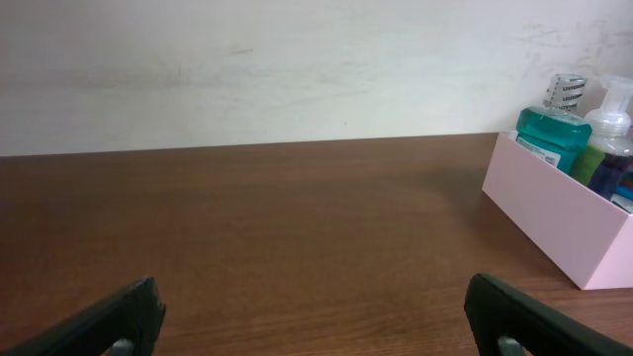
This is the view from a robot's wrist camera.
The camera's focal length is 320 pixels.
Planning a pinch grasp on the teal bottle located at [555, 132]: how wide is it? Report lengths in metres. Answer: Best guess: 0.053 metres.
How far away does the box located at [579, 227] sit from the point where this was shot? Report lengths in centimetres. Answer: Approximately 31.3 centimetres.
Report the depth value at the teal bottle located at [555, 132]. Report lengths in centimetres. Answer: Roughly 35.4 centimetres from the viewpoint.
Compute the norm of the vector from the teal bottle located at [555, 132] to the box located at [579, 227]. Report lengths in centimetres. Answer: About 10.9 centimetres.
